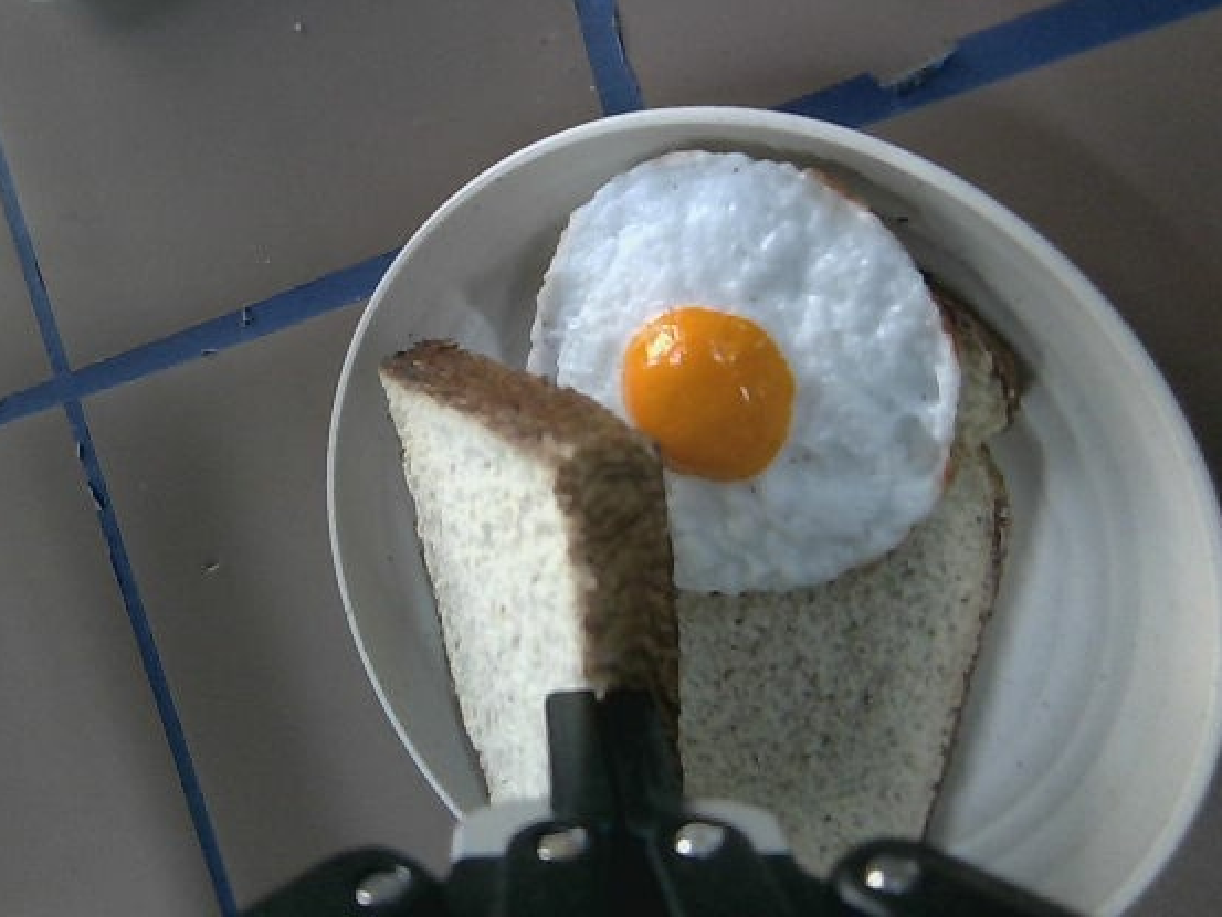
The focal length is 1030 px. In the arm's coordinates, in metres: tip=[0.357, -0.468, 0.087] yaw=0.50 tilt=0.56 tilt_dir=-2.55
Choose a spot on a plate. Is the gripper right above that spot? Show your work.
Plate: at (1090, 728)
Spot straight below the gripper: (763, 602)
Offset right in the picture: about 0.062 m
Offset up in the picture: about -0.019 m
Picture right, in the arm's axes = (cos(yaw), sin(yaw)) = (cos(0.50), sin(0.50)) = (0.878, 0.479)
Picture up, in the arm's axes = (-sin(yaw), cos(yaw)) = (-0.479, 0.878)
Move = offset right * picture right + offset up * picture up = 0.062 * (0.878, 0.479) + (-0.019) * (-0.479, 0.878) = (0.064, 0.013) m
New position = tip + move = (0.357, -0.468) + (0.064, 0.013) = (0.421, -0.455) m
Distance to move = sqrt(0.064^2 + 0.013^2) = 0.065 m
Lined up (within 0.02 m)? 0.065 >= 0.02, so no
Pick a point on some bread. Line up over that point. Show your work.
Bread: at (535, 491)
Spot straight below the gripper: (763, 602)
Offset right in the picture: about -0.010 m
Offset up in the picture: about 0.042 m
Picture right, in the arm's axes = (cos(yaw), sin(yaw)) = (cos(0.50), sin(0.50)) = (0.878, 0.479)
Picture up, in the arm's axes = (-sin(yaw), cos(yaw)) = (-0.479, 0.878)
Move = offset right * picture right + offset up * picture up = -0.010 * (0.878, 0.479) + 0.042 * (-0.479, 0.878) = (-0.029, 0.032) m
New position = tip + move = (0.357, -0.468) + (-0.029, 0.032) = (0.328, -0.436) m
Distance to move = sqrt((-0.029)^2 + 0.032^2) = 0.043 m
Lined up already (within 0.02 m)? 0.043 >= 0.02, so no
